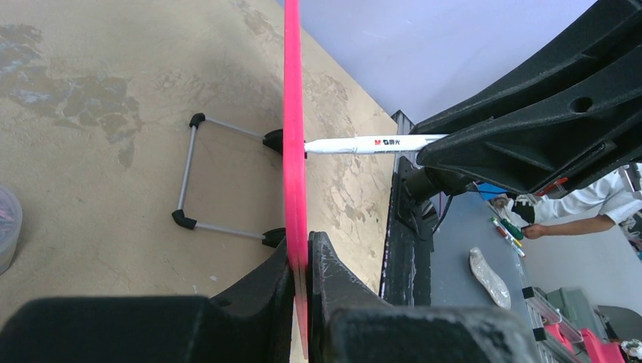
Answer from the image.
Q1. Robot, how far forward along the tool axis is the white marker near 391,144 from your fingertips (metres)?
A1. 0.056 m

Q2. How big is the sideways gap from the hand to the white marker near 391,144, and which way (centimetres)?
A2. right: 4.4 cm

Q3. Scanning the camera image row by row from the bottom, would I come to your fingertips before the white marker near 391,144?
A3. yes

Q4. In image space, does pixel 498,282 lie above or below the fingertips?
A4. below

